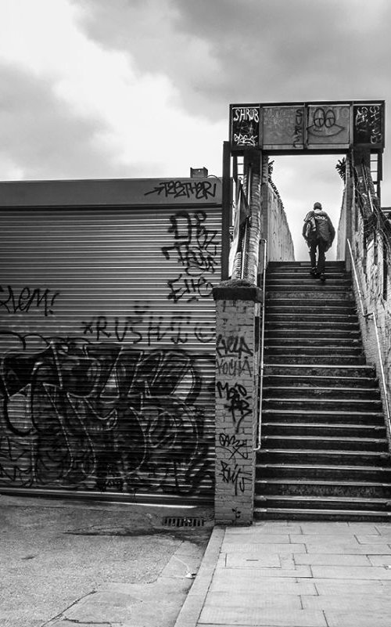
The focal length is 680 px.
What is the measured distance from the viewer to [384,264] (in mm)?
10539

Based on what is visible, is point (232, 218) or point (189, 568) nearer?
point (189, 568)

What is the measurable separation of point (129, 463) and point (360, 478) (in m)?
3.29

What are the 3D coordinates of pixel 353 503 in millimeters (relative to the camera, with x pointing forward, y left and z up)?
(8680, -2026, -2431)

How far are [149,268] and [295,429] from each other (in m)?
3.31

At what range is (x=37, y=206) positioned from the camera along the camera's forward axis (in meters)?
10.8

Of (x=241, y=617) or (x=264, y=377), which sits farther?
(x=264, y=377)

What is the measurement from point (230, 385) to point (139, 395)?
1.78m

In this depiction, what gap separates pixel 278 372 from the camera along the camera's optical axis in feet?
36.0

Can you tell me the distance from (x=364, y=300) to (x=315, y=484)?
13.4 feet

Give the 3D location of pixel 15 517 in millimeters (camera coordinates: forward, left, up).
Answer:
(8969, 2383, -2688)

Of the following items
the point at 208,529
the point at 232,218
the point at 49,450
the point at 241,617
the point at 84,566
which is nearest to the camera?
the point at 241,617

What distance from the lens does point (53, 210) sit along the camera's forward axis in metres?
10.8

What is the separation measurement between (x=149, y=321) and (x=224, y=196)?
2220 millimetres

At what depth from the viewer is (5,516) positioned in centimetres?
896

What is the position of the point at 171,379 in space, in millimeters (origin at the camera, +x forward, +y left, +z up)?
(10086, 355, -977)

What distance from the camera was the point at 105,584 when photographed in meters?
6.26

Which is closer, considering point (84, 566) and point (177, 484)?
point (84, 566)

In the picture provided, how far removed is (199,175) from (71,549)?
602cm

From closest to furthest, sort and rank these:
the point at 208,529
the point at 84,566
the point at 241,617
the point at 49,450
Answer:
the point at 241,617 → the point at 84,566 → the point at 208,529 → the point at 49,450

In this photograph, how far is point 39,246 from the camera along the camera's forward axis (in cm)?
1080

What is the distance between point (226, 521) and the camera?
28.3ft

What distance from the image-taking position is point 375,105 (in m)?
15.7
